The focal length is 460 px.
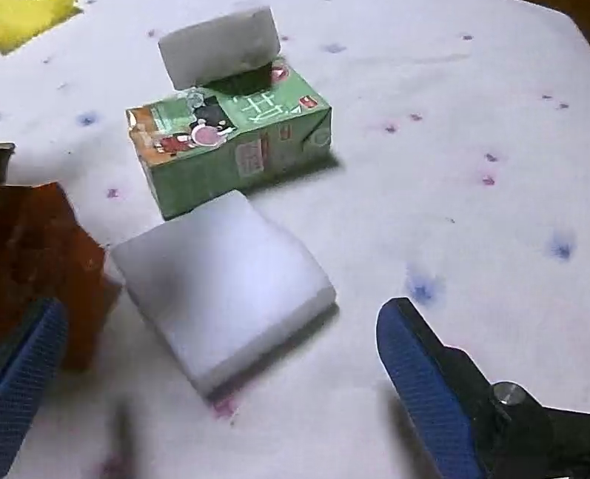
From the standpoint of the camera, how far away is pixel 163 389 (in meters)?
0.151

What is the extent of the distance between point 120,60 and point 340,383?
0.255 m

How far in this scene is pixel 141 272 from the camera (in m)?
0.163

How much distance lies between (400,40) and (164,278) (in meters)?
0.232

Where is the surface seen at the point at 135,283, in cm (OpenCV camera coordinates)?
(-5.8, 1.7, 16.1)

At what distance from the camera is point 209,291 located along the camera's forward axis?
15.8 cm

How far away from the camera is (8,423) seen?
0.249 ft

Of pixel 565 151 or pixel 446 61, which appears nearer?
pixel 565 151

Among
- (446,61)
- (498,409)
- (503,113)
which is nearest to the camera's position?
(498,409)

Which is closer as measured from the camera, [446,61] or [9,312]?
[9,312]

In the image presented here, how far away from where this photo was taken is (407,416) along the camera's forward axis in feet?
0.480

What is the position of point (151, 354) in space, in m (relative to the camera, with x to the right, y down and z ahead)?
(-0.051, 0.044, 0.159)

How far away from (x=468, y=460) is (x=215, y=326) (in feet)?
0.320

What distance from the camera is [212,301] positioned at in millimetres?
156

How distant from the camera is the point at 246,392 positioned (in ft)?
0.499

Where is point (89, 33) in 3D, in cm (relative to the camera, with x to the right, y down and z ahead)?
(-16.0, -16.2, 30.9)

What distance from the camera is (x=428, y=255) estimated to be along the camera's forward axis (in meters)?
0.187

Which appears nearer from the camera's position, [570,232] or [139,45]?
[570,232]

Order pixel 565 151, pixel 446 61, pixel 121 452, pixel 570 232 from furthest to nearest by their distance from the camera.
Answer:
pixel 446 61 → pixel 565 151 → pixel 570 232 → pixel 121 452

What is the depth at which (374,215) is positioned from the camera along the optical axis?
20.0 centimetres

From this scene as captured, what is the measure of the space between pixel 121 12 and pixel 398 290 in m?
0.317

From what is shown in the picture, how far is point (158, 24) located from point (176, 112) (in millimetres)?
160

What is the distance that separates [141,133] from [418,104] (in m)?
0.154
